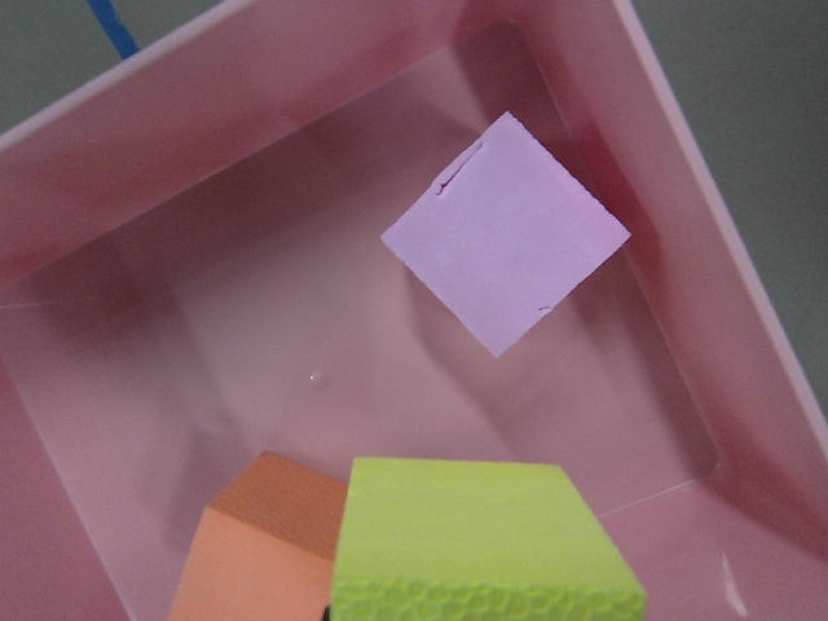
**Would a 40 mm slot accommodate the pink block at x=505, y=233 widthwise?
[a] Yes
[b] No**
[b]

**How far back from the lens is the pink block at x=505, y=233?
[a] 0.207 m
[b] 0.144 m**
[a]

